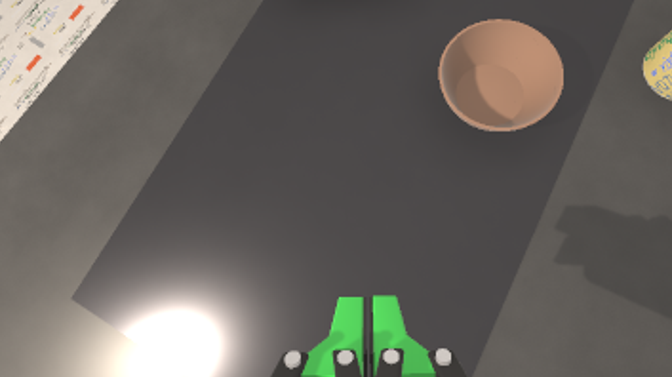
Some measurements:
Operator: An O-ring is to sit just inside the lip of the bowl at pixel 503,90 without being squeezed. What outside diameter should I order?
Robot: 8.1 cm
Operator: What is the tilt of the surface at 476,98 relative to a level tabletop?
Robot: 0 degrees
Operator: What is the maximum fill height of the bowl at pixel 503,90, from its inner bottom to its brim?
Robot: 3.5 cm
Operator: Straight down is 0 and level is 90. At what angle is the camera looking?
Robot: 15 degrees
